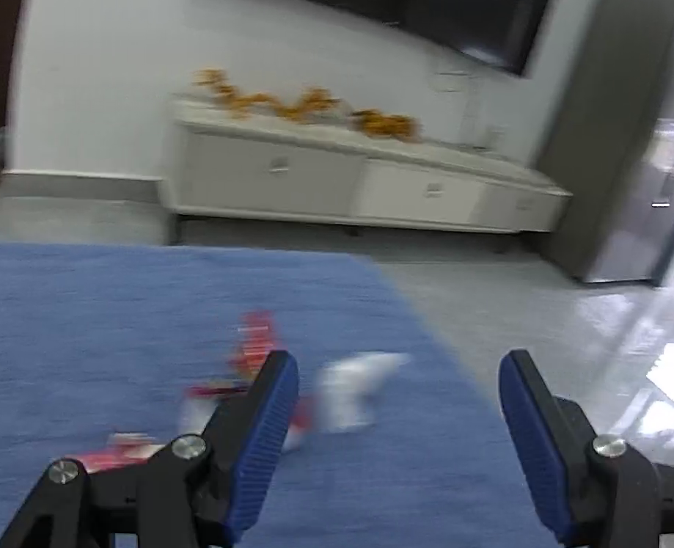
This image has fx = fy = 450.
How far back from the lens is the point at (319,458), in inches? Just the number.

12.7

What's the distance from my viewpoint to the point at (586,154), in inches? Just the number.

76.3

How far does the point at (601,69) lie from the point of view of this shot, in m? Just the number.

1.807

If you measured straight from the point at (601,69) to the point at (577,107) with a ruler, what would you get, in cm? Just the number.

24.9

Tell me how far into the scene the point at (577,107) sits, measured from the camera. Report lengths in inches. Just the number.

77.5

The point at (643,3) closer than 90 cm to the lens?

No.

